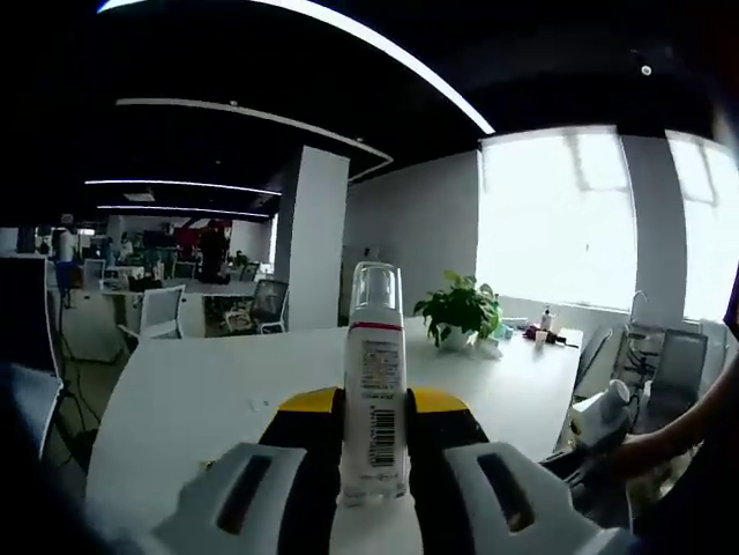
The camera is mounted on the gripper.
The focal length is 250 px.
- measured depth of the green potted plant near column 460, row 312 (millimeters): 994
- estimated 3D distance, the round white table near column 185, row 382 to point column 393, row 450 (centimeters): 76.1
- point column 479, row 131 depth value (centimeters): 234.5
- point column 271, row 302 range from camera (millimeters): 2109
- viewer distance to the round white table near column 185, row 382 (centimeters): 51.8
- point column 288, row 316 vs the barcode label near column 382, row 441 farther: point column 288, row 316
